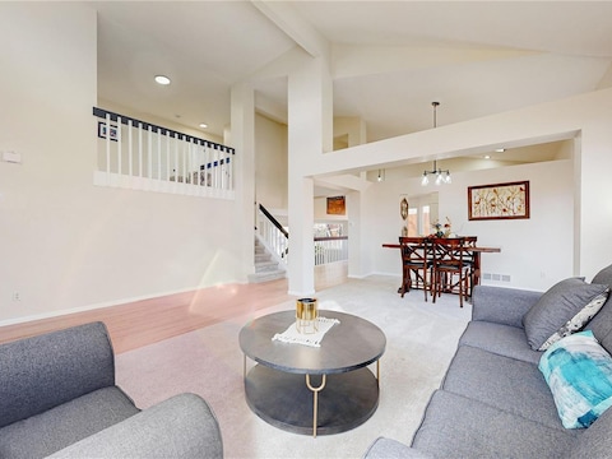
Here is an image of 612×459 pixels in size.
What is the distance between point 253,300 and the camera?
4.30 meters

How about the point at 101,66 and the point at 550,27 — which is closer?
the point at 550,27

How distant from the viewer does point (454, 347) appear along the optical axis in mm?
2619

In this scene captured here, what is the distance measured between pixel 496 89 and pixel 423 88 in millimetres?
1033

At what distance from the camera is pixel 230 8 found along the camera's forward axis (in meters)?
3.88

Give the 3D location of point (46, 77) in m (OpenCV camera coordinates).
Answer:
(-3.14, -1.83, 3.45)

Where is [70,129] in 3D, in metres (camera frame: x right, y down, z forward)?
(-2.98, -1.26, 3.62)

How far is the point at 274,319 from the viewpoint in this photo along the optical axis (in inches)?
83.7

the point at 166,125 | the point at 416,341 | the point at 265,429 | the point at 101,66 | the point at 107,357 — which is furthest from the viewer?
the point at 166,125

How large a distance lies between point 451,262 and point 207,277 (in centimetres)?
403

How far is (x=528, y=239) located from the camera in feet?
17.6

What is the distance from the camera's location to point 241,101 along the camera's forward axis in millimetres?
5693

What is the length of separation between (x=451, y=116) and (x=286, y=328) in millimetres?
5709

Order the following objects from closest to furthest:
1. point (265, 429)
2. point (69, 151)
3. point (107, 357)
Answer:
point (107, 357)
point (265, 429)
point (69, 151)

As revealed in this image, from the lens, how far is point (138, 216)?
169 inches

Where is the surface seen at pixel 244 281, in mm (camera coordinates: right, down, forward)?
(-1207, 999, 5650)

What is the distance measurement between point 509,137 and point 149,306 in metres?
4.73

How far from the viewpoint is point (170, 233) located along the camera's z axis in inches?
185

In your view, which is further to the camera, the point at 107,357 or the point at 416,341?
the point at 416,341

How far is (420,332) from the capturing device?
119 inches

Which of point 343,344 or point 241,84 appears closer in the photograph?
point 343,344

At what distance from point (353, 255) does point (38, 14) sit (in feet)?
20.2

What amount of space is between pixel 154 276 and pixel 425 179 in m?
4.98
